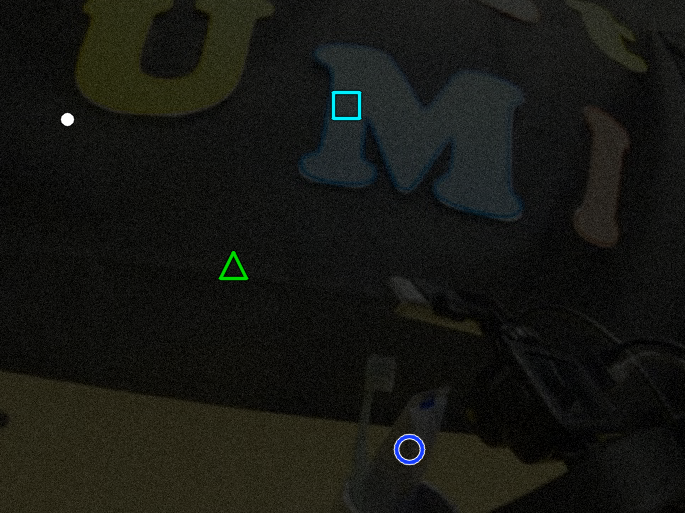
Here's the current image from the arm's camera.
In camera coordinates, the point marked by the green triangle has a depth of 74.0 cm.
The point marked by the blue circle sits 23.2 cm from the camera.
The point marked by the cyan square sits 80.1 cm from the camera.
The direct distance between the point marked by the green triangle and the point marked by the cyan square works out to 39.5 cm.
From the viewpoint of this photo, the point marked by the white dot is 67.2 cm away.
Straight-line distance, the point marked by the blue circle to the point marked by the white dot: 78.8 cm.
